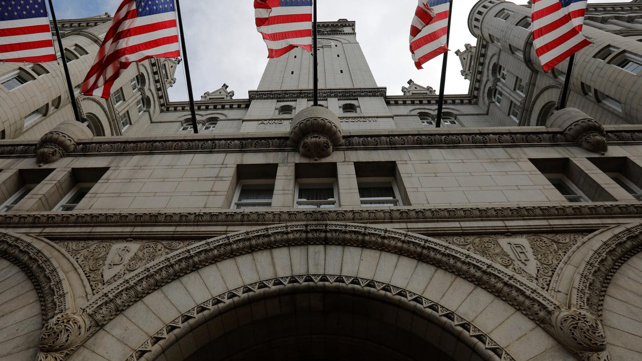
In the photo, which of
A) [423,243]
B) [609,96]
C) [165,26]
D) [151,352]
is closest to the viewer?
[151,352]

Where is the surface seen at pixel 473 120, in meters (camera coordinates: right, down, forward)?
(11.22, -4.41, 30.09)

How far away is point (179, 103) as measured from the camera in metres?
33.1

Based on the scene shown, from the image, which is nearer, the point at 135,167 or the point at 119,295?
the point at 119,295

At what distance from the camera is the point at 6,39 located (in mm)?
11787

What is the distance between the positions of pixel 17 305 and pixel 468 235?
30.3 feet

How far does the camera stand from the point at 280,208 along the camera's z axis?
9.77 metres

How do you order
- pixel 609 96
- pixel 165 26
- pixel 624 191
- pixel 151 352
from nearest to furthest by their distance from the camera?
1. pixel 151 352
2. pixel 624 191
3. pixel 165 26
4. pixel 609 96

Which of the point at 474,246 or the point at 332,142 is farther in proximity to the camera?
the point at 332,142

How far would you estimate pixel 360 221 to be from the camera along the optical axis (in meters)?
9.26

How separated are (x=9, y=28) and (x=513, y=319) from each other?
50.2 feet

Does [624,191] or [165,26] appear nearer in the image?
[624,191]

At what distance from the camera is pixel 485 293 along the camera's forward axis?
7690 mm

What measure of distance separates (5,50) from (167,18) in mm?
4775

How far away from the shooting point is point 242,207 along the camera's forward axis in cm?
1130

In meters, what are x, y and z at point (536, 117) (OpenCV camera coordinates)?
(13.51, -3.93, 25.81)

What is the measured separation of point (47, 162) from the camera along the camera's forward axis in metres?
12.1

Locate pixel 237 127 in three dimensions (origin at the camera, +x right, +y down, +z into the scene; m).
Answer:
(-5.56, -3.50, 26.58)

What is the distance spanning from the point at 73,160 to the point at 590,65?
2319cm

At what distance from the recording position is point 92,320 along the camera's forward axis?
708cm

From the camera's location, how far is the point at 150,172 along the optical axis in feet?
38.1

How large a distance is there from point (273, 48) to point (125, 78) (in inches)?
772

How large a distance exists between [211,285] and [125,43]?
8.31m
